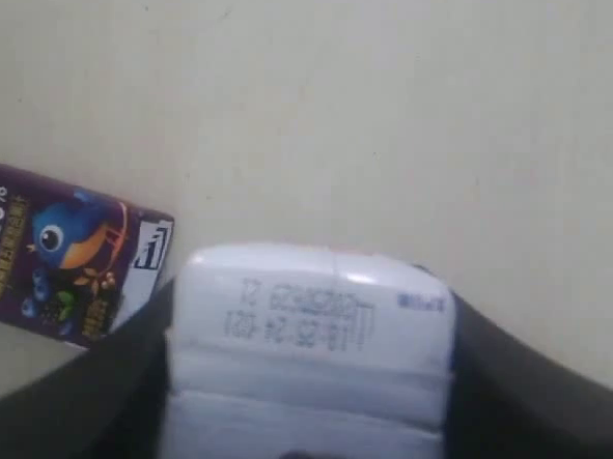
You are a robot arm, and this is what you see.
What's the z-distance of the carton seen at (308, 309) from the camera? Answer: Close to 8.9 cm.
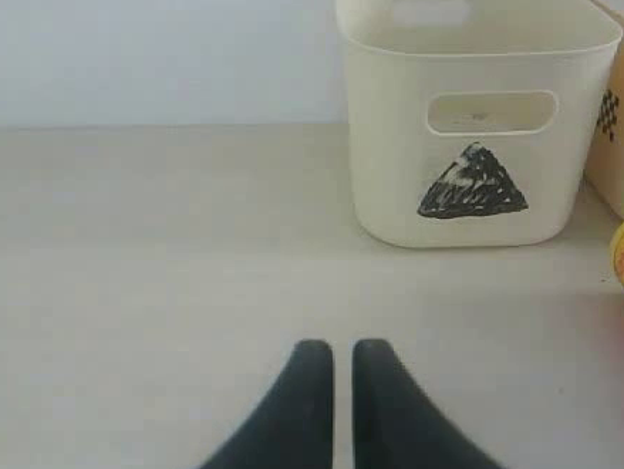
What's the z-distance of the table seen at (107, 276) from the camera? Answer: Close to 46.9 cm.
